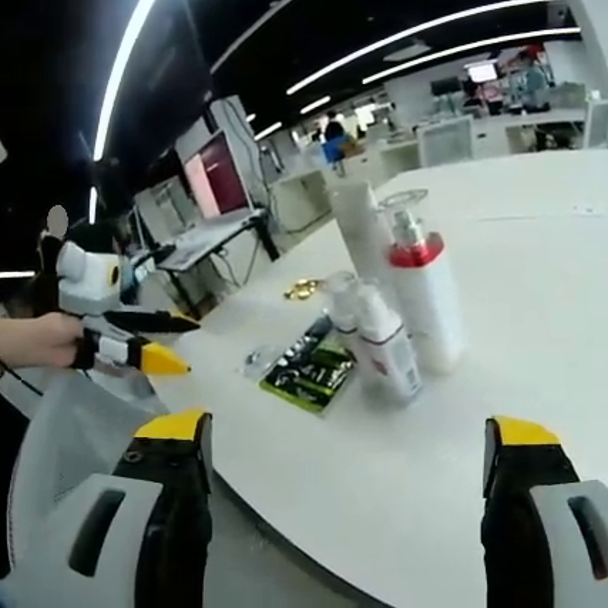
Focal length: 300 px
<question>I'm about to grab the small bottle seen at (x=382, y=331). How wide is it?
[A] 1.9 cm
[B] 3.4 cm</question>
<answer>B</answer>
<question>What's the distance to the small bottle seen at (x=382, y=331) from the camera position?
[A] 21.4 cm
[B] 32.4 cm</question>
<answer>A</answer>
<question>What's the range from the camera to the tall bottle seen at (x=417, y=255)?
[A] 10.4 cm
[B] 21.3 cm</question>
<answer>B</answer>
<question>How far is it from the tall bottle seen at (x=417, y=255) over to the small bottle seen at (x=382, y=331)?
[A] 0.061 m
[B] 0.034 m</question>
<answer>A</answer>
